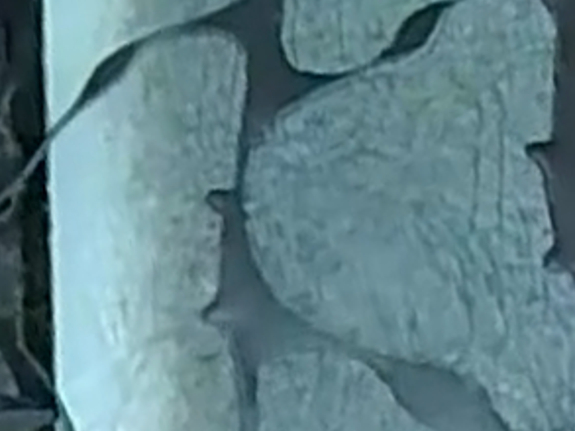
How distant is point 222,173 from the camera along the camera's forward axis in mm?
407

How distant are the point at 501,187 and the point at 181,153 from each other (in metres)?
0.086

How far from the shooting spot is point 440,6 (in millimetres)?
438

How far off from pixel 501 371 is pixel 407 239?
43 mm

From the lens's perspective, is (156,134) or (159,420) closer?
(159,420)

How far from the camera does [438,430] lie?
0.382 meters

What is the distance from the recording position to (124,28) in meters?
0.417

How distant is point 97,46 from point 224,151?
0.150 feet

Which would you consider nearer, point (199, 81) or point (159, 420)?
point (159, 420)

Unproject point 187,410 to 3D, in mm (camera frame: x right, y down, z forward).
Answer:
(-25, 48, 374)

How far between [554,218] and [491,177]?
0.065ft

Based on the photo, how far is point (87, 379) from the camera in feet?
1.218

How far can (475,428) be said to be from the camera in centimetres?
38.3

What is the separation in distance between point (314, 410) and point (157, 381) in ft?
0.130

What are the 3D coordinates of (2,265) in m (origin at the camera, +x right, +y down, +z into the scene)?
(-0.079, 0.014, 0.420)

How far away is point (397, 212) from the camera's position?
411mm

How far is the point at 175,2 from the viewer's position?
425 mm

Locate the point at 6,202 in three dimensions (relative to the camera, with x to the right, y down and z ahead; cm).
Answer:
(-7.6, -0.4, 41.1)

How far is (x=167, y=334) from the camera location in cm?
38.2

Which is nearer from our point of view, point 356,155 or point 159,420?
point 159,420

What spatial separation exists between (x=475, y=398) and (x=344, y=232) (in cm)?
5.6
